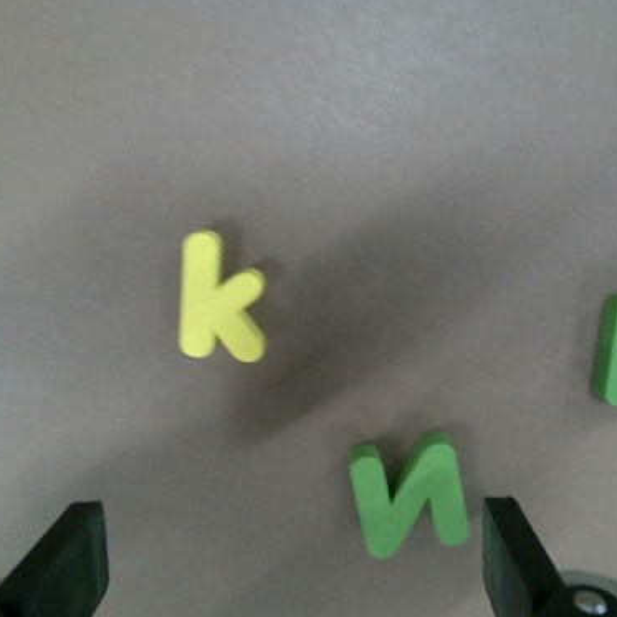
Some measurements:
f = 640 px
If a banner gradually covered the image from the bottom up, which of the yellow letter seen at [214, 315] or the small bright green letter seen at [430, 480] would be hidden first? The small bright green letter
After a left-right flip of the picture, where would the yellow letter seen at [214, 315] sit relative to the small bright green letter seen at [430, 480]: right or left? Right
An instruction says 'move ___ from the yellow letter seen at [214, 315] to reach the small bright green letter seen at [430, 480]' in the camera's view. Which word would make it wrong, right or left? Left
